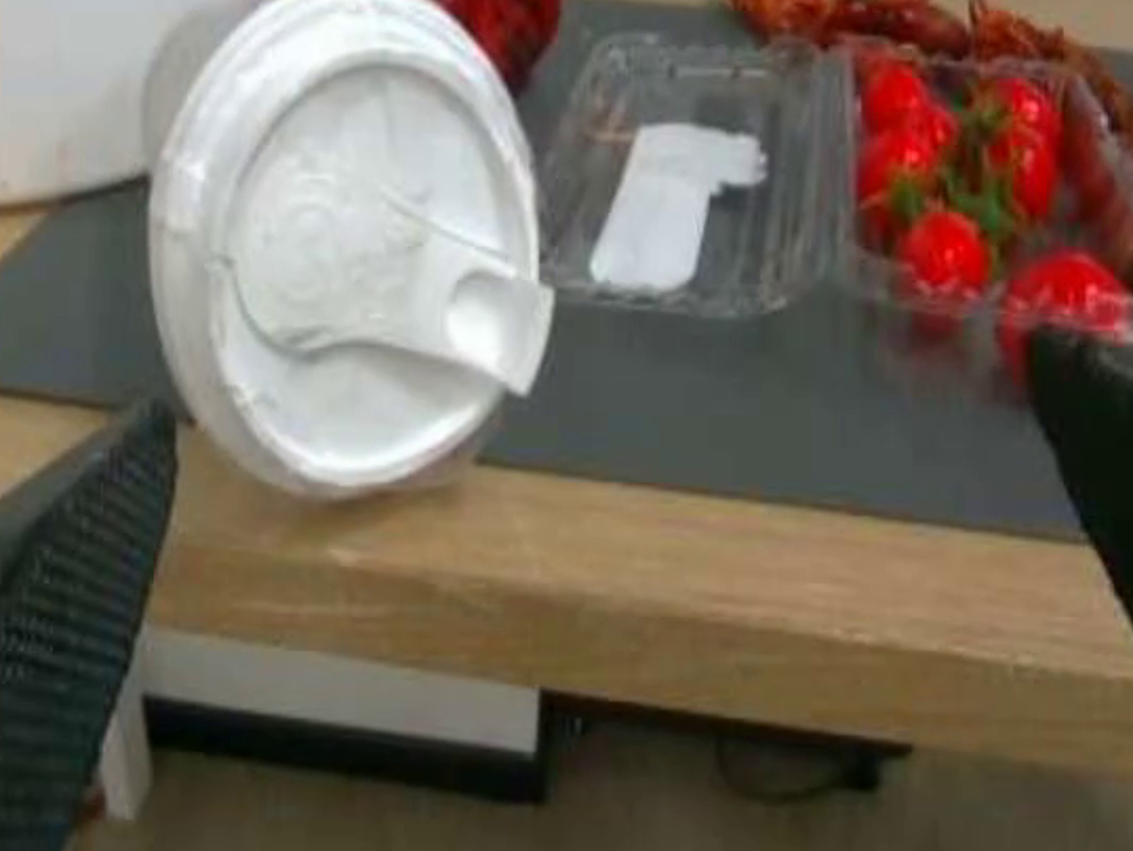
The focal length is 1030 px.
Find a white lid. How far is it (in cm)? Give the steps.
Pixel: (350, 293)
Opposite edges: (150, 264), (536, 207)
Size in pixels = sqrt((536 - 150)^2 + (264 - 207)^2) = 390 px
Physical size ≈ 8.3 cm
Distance from the camera = focal length * physical size / size in pixels = 1030 * 8.3 / 390 = 21.9 cm
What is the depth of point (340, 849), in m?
1.108
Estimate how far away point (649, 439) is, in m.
0.266
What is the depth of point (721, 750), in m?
1.229
